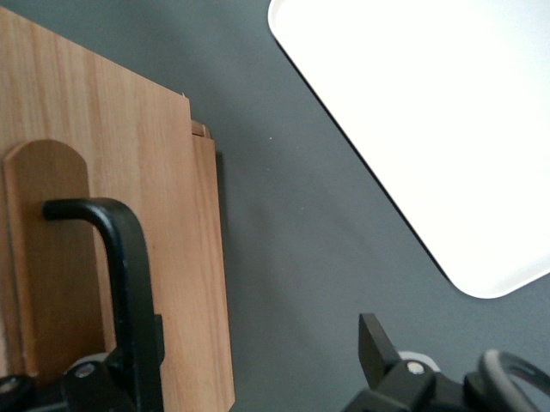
Let me check the distance from point (175, 39) to point (144, 133). (in mm) Answer in JSON. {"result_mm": 258}
If I drew a straight line from point (137, 160) to point (103, 369), how long would it be (mm)? Answer in JSON. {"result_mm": 120}
Farther one, point (103, 369) or point (175, 39)? Answer in JSON. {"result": "point (175, 39)"}
Which has the larger distance to the camera, point (296, 336) or point (381, 64)? Answer in JSON. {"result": "point (296, 336)"}
Estimate the camera's range to point (137, 160). (in mm) Answer in JSON. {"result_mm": 189}
what is distance of point (144, 133) to the camera
(in mm) Answer in JSON. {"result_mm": 197}
How far off is point (260, 354) from whoever took this picture (mm)? Answer in JSON. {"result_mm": 400}
